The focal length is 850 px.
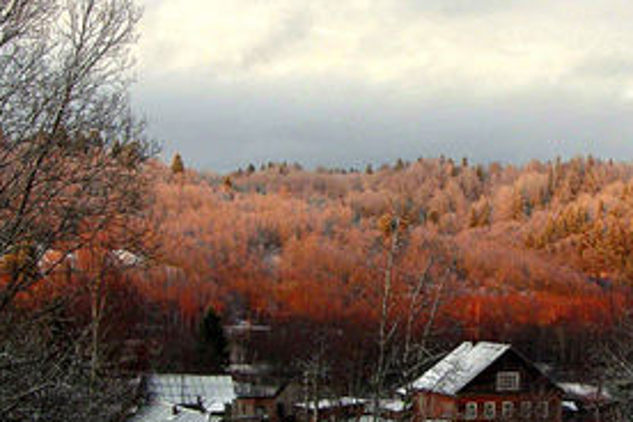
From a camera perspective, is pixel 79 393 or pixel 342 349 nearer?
pixel 79 393

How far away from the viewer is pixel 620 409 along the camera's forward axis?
19.5 m

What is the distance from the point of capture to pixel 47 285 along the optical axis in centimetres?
1656

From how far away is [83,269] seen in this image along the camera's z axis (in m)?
15.2

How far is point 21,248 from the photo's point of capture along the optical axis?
11157 millimetres

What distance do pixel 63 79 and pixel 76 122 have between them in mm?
602

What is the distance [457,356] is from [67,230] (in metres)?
38.4

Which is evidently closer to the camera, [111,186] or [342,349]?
[111,186]

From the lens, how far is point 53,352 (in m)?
13.2

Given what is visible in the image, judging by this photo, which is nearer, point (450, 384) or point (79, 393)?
point (79, 393)

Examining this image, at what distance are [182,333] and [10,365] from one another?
194 feet

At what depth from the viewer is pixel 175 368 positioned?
2295 inches

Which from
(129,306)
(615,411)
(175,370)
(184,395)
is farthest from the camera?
(175,370)

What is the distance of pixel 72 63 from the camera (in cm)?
1173

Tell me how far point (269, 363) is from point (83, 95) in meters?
62.3

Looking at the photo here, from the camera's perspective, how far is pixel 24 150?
1117 centimetres

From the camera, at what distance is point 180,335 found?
68517mm

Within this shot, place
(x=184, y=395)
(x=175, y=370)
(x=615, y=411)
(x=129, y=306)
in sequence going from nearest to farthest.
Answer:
(x=615, y=411)
(x=129, y=306)
(x=184, y=395)
(x=175, y=370)

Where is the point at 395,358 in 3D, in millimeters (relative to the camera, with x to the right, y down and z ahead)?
(1630, 3016, 17274)

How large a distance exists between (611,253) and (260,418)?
2909 cm

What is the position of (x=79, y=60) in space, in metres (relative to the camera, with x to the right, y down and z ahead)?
(-3.15, -2.01, 11.75)

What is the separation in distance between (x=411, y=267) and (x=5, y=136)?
1168cm

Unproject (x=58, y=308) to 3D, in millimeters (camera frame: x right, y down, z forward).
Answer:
(-3763, 1438, 12933)
